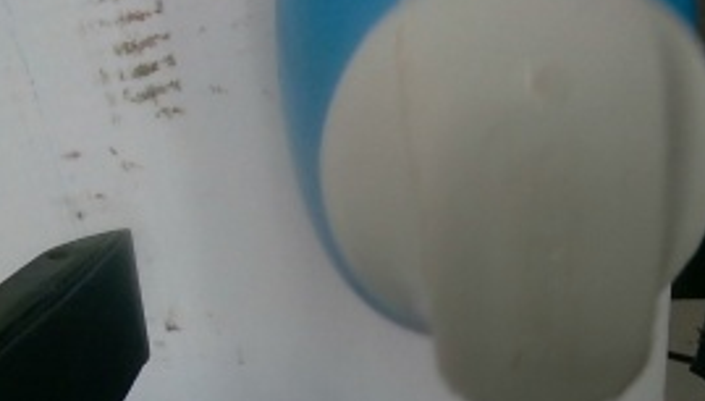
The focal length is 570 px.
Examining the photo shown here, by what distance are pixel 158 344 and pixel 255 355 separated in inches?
2.19

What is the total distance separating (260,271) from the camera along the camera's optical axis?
29.5 centimetres

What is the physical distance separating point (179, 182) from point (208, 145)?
0.025 metres

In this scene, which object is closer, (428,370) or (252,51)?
(252,51)

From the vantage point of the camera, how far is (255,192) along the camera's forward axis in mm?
283

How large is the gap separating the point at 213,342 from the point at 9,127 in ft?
0.499

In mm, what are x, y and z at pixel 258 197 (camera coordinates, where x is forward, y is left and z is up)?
(284, 47, 1)

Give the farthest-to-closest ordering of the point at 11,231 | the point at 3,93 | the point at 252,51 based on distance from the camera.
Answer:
the point at 11,231, the point at 3,93, the point at 252,51

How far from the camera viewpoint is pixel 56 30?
277mm

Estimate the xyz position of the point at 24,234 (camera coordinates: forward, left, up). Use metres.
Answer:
(0.309, 0.177, -0.019)

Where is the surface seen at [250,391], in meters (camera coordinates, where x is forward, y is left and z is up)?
(0.315, 0.057, -0.108)

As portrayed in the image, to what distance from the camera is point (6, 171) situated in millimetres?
300

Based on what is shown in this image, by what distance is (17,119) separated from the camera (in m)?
0.292

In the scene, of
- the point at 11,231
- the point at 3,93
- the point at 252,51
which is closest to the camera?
the point at 252,51

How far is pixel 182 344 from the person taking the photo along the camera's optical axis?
0.313 m

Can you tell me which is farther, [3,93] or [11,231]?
[11,231]

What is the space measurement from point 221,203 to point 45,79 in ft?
0.341

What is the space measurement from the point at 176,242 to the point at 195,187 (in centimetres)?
3.2

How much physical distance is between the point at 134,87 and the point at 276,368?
0.162m

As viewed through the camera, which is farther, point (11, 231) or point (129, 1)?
point (11, 231)

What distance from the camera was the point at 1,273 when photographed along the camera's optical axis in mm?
318

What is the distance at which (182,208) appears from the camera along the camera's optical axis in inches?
11.48

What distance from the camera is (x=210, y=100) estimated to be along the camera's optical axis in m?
0.275
